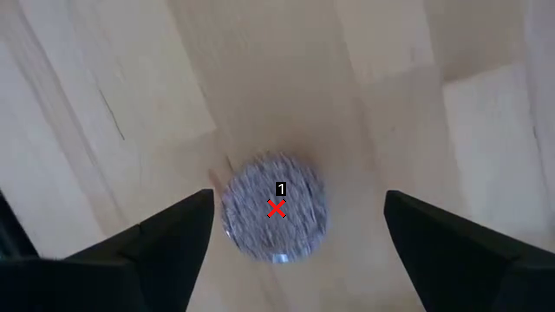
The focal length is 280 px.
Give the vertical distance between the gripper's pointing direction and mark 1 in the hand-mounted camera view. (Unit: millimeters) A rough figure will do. down: 27 mm
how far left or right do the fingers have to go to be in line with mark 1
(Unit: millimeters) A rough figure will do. left: 10 mm
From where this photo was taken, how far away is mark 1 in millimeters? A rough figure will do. around 156 mm
